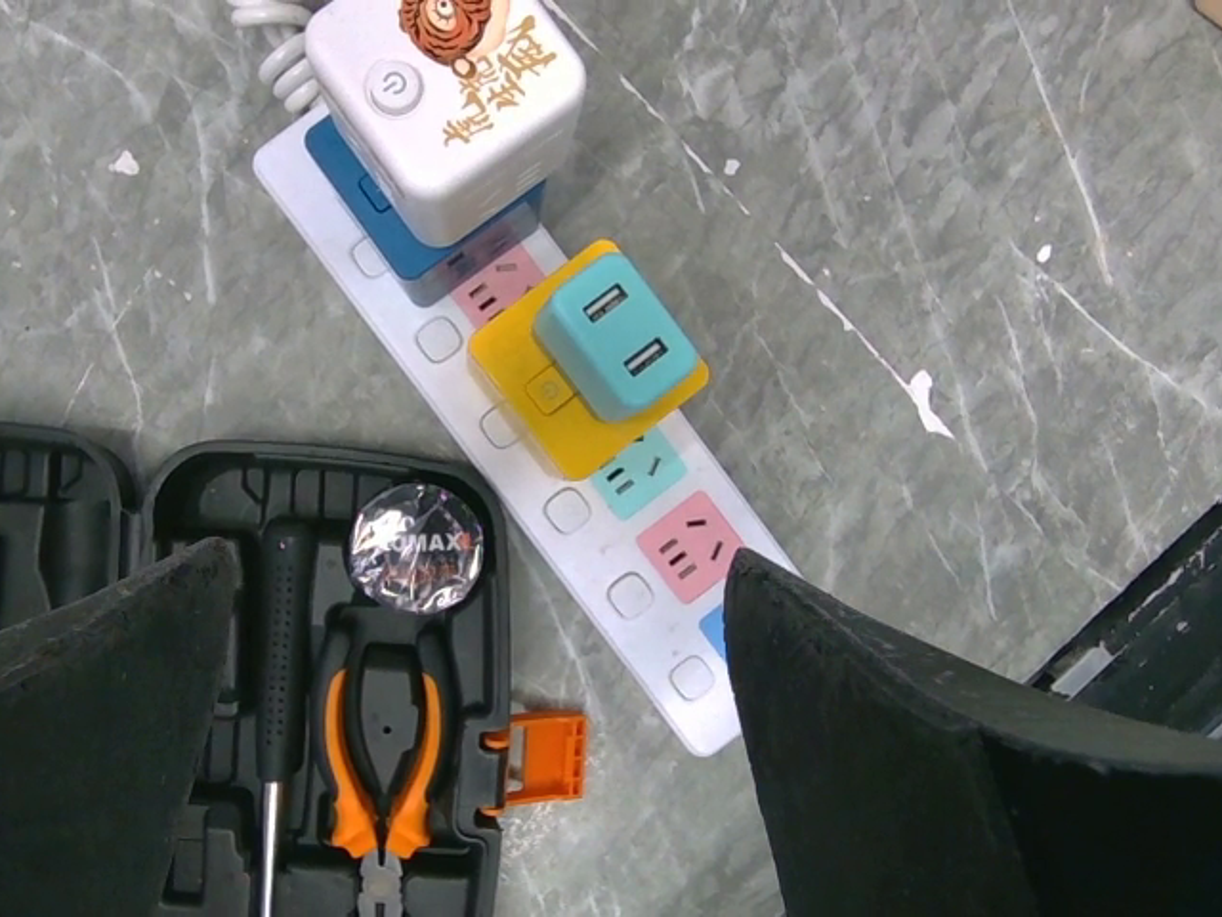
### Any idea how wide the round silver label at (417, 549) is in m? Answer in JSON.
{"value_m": 0.054}

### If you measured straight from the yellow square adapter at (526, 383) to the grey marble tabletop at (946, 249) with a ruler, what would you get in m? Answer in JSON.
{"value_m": 0.216}

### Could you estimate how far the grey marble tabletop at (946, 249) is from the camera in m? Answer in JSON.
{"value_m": 0.356}

